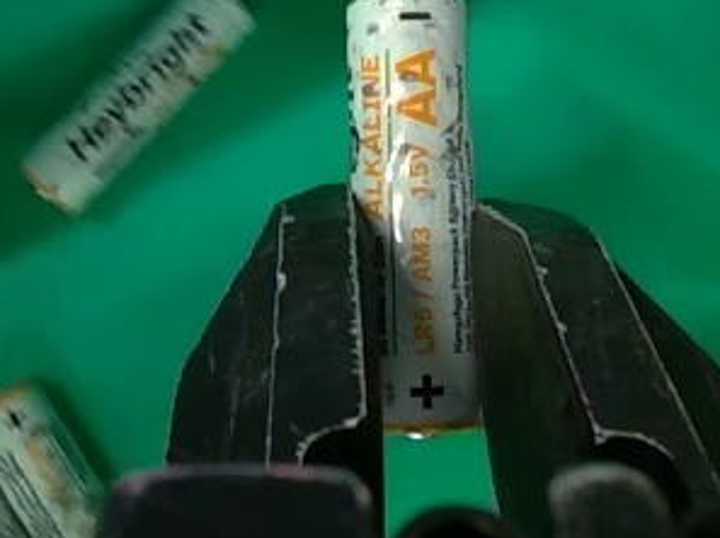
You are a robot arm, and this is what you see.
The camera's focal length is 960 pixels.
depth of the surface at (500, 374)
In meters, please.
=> Roughly 0.091 meters.
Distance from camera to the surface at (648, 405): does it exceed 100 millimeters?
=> No.
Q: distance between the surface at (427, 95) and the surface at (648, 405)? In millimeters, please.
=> Roughly 46 millimeters.
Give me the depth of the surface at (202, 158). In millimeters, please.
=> Roughly 172 millimeters.
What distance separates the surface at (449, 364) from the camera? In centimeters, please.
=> Roughly 10.0 centimeters.
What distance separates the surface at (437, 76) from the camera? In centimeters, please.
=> Roughly 10.3 centimeters.
